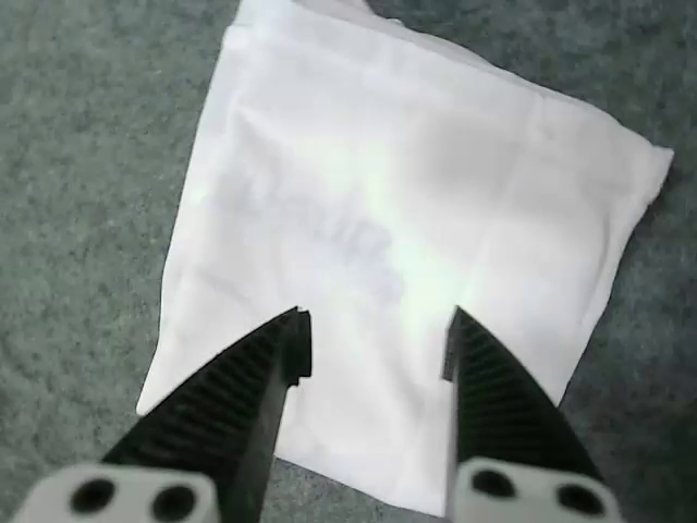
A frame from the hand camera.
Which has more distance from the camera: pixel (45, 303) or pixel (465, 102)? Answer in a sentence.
Depth comparison of pixel (465, 102) and pixel (45, 303): the farther is pixel (45, 303).
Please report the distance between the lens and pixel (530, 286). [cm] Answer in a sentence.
The camera is separated from pixel (530, 286) by 18.9 cm.
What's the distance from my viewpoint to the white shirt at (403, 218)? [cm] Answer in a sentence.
Looking through the camera, the white shirt at (403, 218) is about 19.2 cm away.
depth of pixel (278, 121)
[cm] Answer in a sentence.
In camera coordinates, pixel (278, 121) has a depth of 19.3 cm.
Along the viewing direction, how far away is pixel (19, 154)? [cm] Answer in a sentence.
From the look of it, pixel (19, 154) is 21.2 cm from the camera.
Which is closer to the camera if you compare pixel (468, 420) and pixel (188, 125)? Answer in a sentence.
The nearer to the camera, of pixel (468, 420) and pixel (188, 125), is pixel (468, 420).
